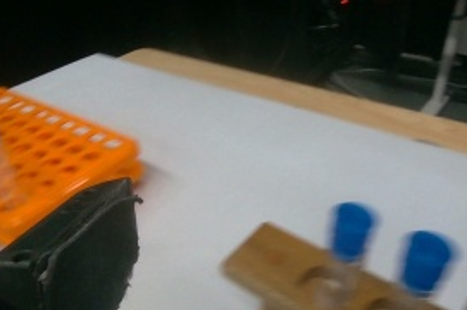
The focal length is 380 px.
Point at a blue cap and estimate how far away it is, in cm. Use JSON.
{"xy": [428, 254], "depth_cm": 12.2}
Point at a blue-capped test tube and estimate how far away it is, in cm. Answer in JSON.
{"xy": [352, 214], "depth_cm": 13.7}
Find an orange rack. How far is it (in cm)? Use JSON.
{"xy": [66, 154], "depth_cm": 31.9}
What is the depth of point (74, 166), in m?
0.304
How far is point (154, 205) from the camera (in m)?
0.333
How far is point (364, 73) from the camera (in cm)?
198.2
